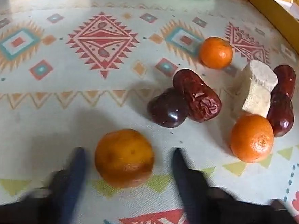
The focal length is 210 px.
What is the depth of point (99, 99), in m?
0.158
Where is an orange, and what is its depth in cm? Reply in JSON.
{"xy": [124, 158], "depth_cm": 10.0}
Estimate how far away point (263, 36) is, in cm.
26.2
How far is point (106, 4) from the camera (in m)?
0.256
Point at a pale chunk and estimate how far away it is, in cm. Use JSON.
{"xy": [254, 89], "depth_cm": 13.9}
